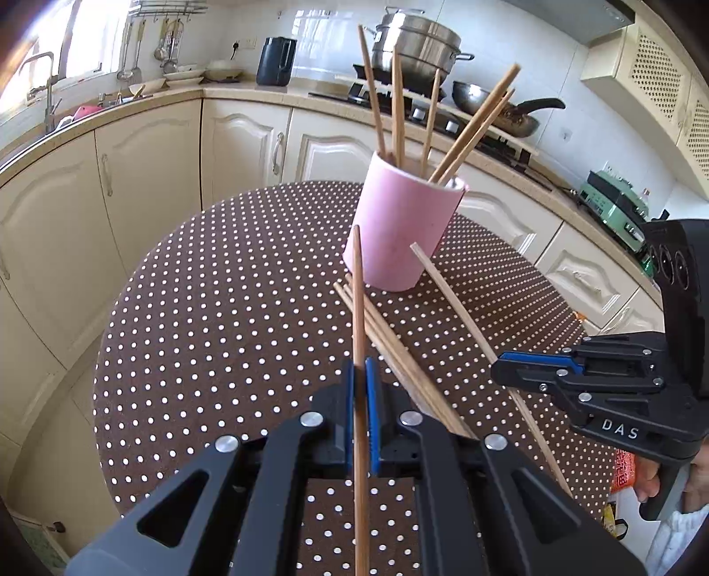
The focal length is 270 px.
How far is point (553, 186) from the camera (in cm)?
70.1
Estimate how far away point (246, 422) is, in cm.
14.1
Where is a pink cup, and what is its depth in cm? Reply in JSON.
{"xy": [402, 208], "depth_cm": 19.4}
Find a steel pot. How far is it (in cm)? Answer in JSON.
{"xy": [515, 121], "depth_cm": 56.3}
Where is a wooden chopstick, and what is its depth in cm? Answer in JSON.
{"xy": [422, 257], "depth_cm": 20.9}
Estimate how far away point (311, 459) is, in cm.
6.4
